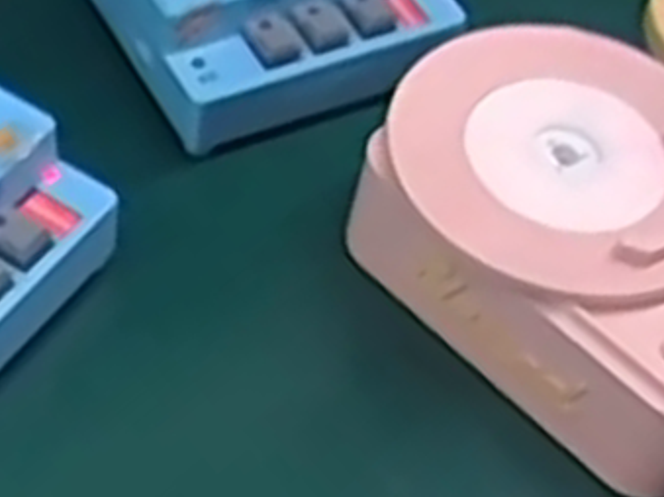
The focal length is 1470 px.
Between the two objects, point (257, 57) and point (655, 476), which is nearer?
point (655, 476)

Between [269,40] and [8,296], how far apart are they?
0.12 metres

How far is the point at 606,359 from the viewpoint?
0.39 meters

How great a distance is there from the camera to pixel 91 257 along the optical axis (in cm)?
42.5

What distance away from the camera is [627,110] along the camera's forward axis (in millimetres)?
437

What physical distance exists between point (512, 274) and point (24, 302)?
0.13m

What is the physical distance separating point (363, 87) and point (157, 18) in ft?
0.23

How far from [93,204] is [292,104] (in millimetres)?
82

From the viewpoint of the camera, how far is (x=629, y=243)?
400 mm

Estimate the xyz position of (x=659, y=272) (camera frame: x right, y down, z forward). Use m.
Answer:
(0.087, 0.006, 0.398)

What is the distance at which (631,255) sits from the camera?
1.305 ft

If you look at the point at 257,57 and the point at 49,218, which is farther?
the point at 257,57

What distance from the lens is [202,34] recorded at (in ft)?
1.50

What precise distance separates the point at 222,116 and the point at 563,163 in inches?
4.21

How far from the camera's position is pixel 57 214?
414 millimetres

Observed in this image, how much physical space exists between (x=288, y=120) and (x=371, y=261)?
0.187ft

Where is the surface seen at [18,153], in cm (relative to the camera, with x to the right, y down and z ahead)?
(-8.7, -2.6, 40.3)

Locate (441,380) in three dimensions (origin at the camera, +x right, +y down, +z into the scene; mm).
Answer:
(33, 39, 443)

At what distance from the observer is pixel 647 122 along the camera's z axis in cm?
43.4

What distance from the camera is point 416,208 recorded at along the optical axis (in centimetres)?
40.8

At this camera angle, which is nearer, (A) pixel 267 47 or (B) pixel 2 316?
(B) pixel 2 316
